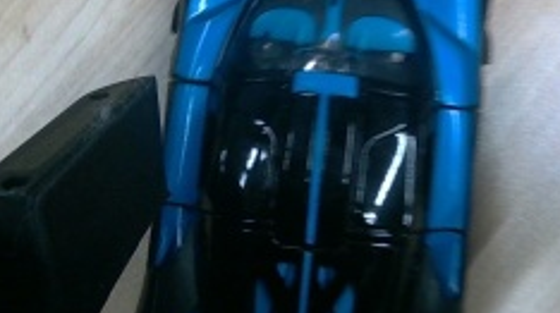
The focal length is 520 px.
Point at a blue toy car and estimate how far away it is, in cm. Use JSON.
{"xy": [305, 273], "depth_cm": 9.4}
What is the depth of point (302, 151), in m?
0.096
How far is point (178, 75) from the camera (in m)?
0.109
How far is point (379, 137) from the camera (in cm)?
9.9
